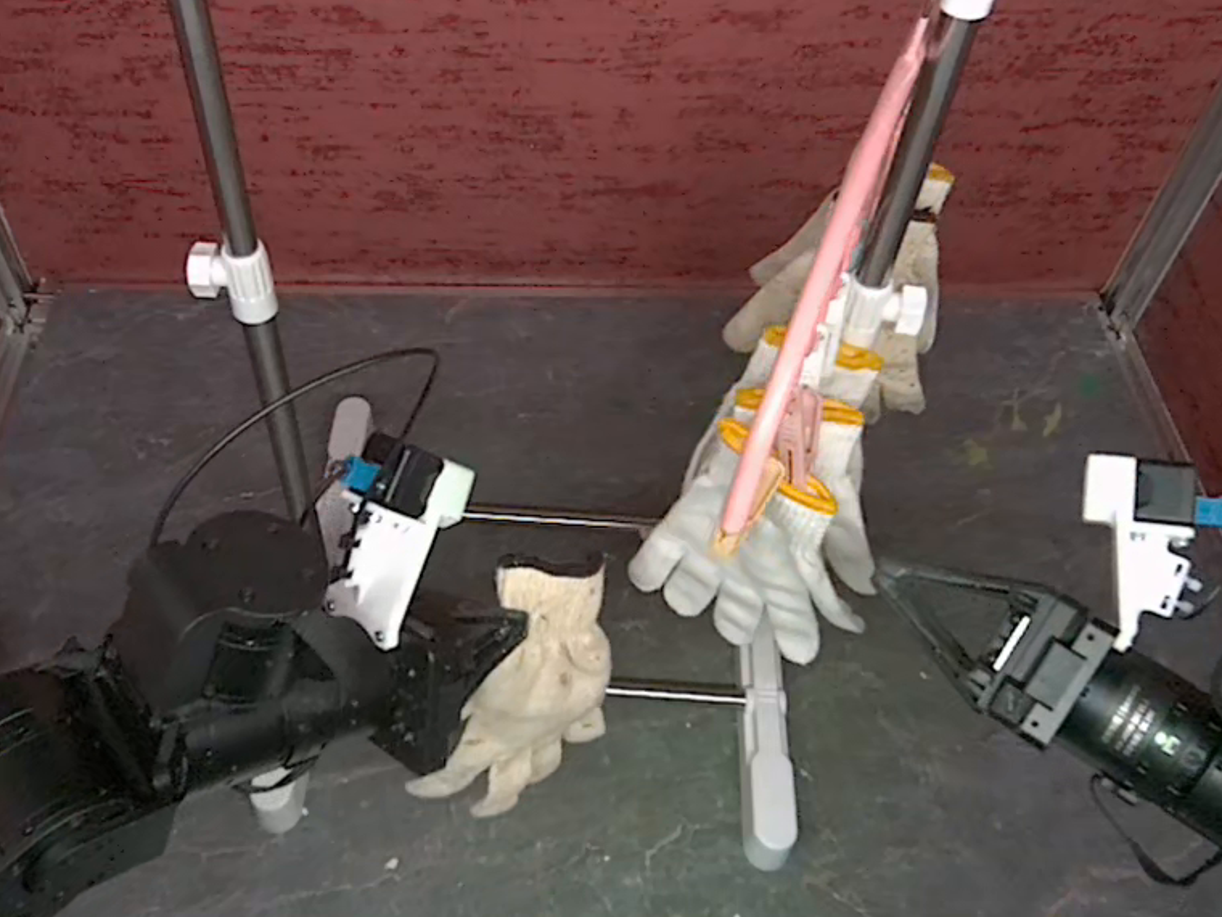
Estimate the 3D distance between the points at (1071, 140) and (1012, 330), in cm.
20.3
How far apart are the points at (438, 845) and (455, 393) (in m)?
0.443
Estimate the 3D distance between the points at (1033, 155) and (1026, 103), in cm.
6.3
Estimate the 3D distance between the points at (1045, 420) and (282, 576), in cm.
91.8
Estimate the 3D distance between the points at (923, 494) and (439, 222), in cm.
53.9
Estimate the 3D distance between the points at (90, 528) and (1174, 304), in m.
1.093
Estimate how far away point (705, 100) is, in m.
1.068
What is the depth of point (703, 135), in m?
1.103
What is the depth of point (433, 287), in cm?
126.2
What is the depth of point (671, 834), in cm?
87.9
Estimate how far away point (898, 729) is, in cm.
93.2
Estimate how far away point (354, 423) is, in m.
1.075
